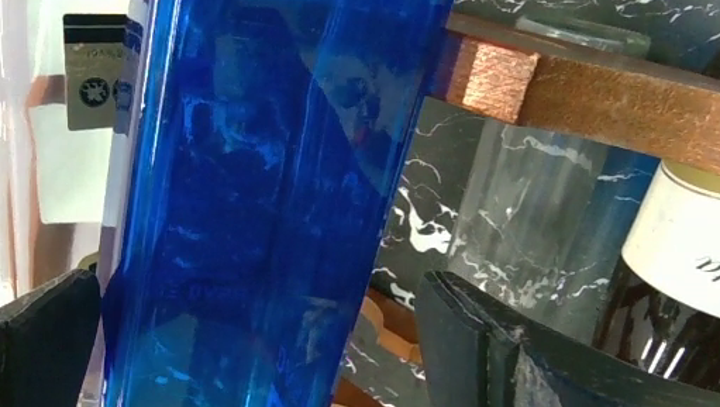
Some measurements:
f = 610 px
[INFO] the surface at column 572, row 238 range from camera: 15.2 in.
[INFO] closest to lens, the surface at column 365, row 233 or the surface at column 144, row 155: The surface at column 144, row 155.
[INFO] distance between the surface at column 365, row 233 and the surface at column 144, row 155: 2.0 in.
[INFO] the surface at column 713, row 171 observed depth: 5.1 in.
[INFO] lens-to-surface at column 548, row 99 distance: 5.0 in.
[INFO] the surface at column 572, row 238 / the surface at column 713, row 171 distance: 10.4 in.
[INFO] distance camera to the surface at column 157, row 324: 5.1 in.
